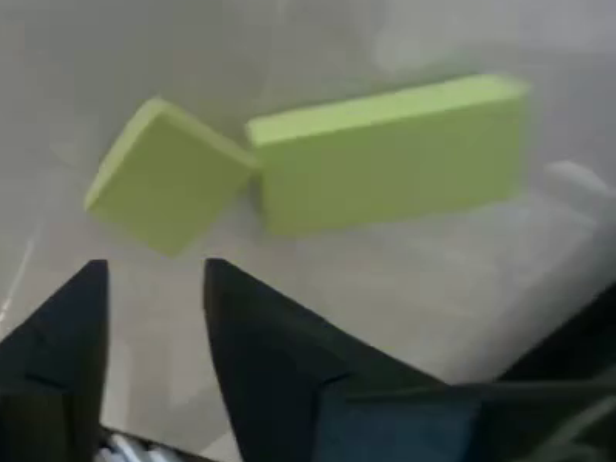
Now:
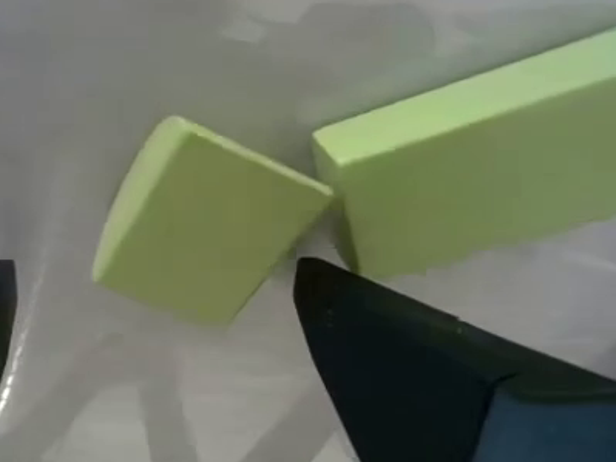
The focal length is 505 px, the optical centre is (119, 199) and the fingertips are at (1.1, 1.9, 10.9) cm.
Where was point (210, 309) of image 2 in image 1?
[166, 244]
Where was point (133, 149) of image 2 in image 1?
[127, 114]
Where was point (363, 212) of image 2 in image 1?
[275, 184]
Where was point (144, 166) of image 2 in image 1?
[128, 133]
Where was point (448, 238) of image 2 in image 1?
[338, 211]
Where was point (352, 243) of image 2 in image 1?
[265, 206]
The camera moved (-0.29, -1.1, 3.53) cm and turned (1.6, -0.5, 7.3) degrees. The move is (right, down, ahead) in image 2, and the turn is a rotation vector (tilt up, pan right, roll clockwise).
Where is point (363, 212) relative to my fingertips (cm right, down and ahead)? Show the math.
In image 1: (275, 184)
Lens distortion: small
Corrected for the turn = (275, 184) rotated by (-1.6, 0.5, -7.3) degrees = (277, 178)
Shift in x = 277 - 363 = -86 px
Pixels from centre = 277 - 119 = 158 px
Depth = (focal length * move right - pixels from centre * move ahead) / shift = (505 * (-0.29) - 158 * 3.53) / (-86) = (-146.45 - 557.74) / (-86) = -704.19 / (-86) = 8.2 cm
Right of the camera = (x - centre x) * depth / focal length = (363 - 119) * 8.2 / 505 = 4.0 cm
Down from the camera = (y - centre y) * depth / focal length = (212 - 199) * 8.2 / 505 = 0.2 cm
From the fingertips = (right, down, depth) - fingertips = (4.0, 0.2, 8.2) - (1.1, 1.9, 10.9) = (2.9, -1.7, -2.7) cm
Between the fingers? no
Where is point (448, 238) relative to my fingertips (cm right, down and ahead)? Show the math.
In image 1: (338, 211)
Lens distortion: small
Corrected for the turn = (338, 211) rotated by (-1.6, 0.5, -7.3) degrees = (344, 197)
Shift in x = 344 - 448 = -104 px
Pixels from centre = 344 - 119 = 225 px
Depth = (focal length * move right - pixels from centre * move ahead) / shift = (505 * (-0.29) - 225 * 3.53) / (-104) = (-146.45 - 794.25) / (-104) = -940.7 / (-104) = 9.0 cm
Right of the camera = (x - centre x) * depth / focal length = (448 - 119) * 9.0 / 505 = 5.9 cm
Down from the camera = (y - centre y) * depth / focal length = (238 - 199) * 9.0 / 505 = 0.7 cm
From the fingertips = (right, down, depth) - fingertips = (5.9, 0.7, 9.0) - (1.1, 1.9, 10.9) = (4.8, -1.2, -1.9) cm
Between the fingers? maybe
